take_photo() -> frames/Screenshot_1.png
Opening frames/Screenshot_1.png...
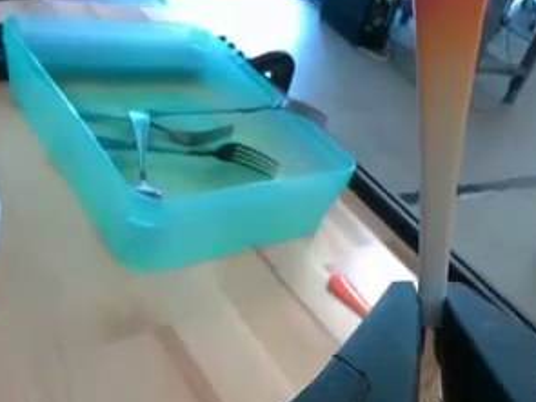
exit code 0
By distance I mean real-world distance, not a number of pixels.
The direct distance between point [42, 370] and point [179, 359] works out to 70 millimeters.
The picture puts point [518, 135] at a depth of 3210 millimeters.
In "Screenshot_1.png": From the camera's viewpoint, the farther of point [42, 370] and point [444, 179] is point [42, 370].
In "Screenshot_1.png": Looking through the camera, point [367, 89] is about 3148 millimeters away.
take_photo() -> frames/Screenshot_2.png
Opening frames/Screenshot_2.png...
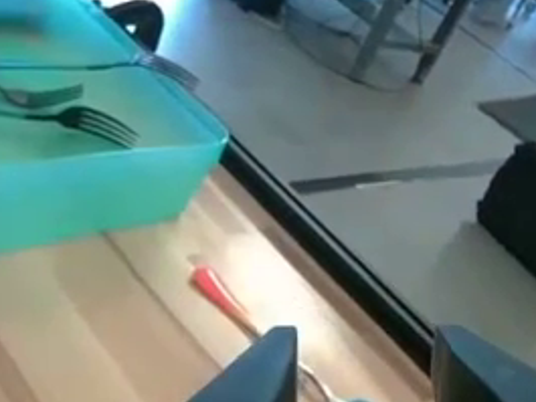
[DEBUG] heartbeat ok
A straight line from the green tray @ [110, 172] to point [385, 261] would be 1860 millimeters long.
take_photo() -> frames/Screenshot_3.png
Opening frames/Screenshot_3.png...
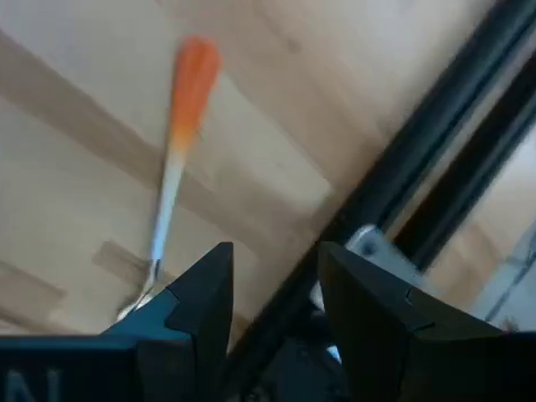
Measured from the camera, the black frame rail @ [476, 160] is 225 millimeters away.
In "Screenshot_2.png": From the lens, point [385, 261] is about 2166 millimeters away.
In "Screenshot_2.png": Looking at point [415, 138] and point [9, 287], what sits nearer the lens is point [9, 287].
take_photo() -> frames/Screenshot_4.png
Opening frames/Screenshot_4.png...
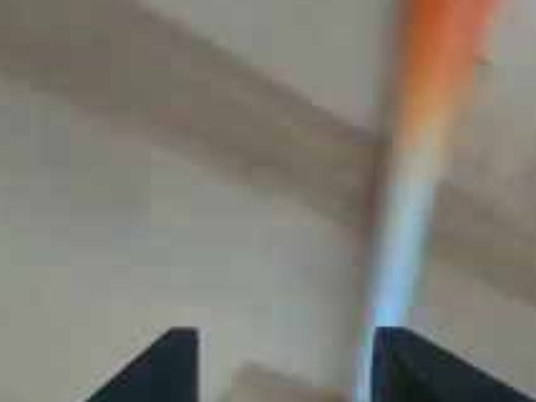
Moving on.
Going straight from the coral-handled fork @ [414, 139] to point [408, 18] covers 19 millimeters.
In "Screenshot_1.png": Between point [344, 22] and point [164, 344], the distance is 3574 millimeters.
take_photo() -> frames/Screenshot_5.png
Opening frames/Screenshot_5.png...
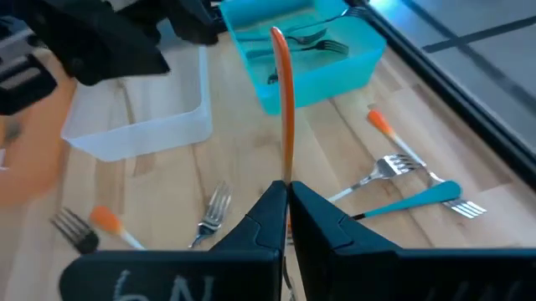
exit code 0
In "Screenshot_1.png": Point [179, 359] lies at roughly 360 millimeters from the camera.
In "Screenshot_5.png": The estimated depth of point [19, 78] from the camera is 157 millimeters.
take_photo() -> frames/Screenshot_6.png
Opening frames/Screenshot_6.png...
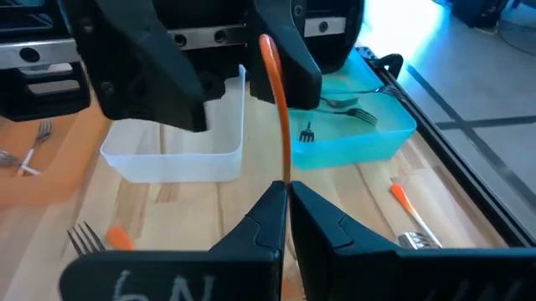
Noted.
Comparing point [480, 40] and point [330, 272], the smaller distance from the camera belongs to point [330, 272].
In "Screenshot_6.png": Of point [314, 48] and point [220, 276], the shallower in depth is point [220, 276].
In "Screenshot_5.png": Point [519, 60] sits 1530 millimeters from the camera.
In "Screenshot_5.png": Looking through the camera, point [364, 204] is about 305 millimeters away.
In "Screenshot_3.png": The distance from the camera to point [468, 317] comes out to 66 millimeters.
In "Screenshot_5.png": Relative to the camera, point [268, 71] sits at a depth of 455 millimeters.
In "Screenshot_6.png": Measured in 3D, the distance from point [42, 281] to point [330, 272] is 376 millimeters.
